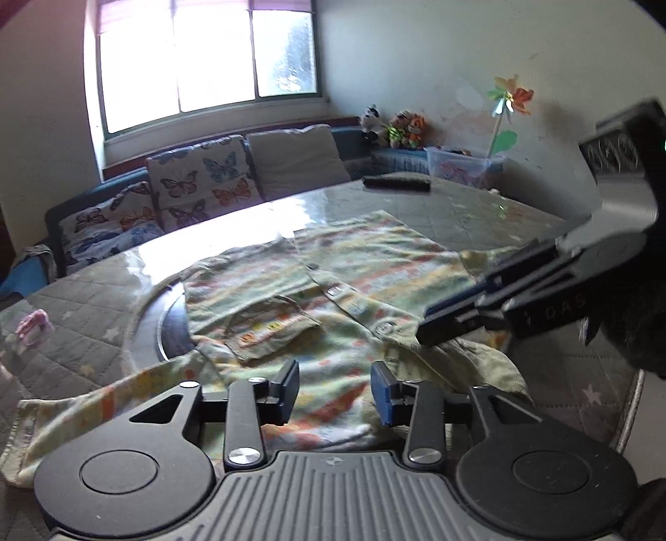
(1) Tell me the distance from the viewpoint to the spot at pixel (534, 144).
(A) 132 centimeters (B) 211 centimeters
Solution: (A)
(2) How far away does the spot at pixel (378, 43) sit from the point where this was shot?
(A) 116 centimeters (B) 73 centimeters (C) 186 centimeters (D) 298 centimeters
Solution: (C)
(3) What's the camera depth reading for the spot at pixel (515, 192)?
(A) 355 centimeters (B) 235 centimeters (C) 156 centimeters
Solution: (C)
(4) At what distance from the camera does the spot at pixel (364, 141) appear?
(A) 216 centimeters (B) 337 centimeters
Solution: (A)
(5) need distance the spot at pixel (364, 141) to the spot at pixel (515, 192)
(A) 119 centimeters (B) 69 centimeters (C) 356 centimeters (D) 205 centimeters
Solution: (A)
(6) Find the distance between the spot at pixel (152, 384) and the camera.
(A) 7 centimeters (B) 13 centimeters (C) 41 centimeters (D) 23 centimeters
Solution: (D)
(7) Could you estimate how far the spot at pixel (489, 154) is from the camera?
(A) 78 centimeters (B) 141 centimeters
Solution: (B)
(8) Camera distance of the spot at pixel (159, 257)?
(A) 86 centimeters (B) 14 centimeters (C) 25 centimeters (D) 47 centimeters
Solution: (D)
